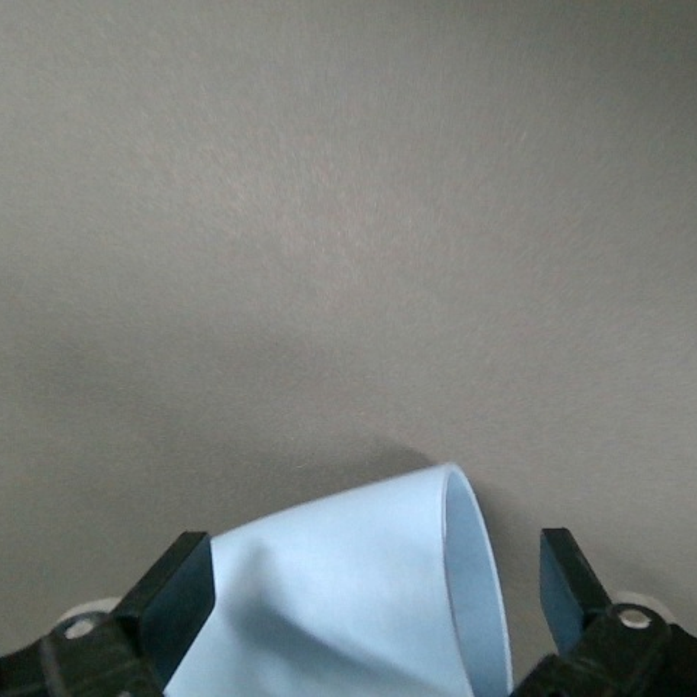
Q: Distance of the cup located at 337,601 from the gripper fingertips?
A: 2.3 cm.
